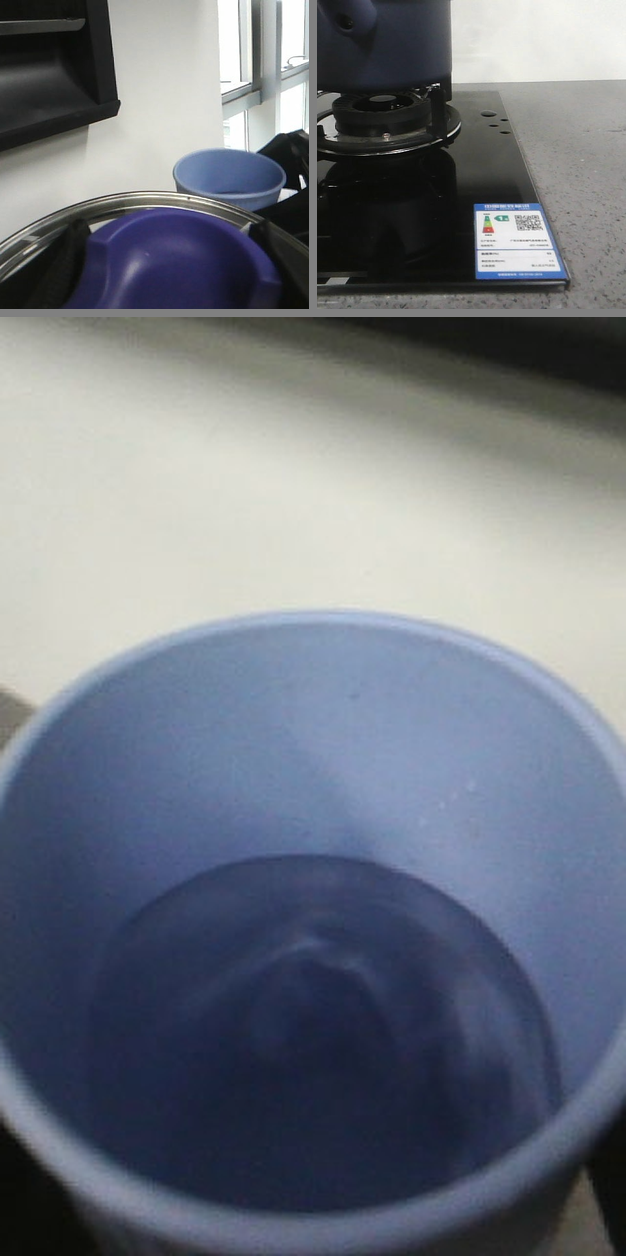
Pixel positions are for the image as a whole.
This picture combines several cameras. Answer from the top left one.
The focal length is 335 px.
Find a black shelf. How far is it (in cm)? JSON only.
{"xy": [27, 89], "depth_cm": 40.3}
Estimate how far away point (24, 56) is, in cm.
40.3
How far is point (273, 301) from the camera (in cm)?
8.4
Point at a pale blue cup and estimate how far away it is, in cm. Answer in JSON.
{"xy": [228, 179], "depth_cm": 30.8}
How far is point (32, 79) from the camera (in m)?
0.409
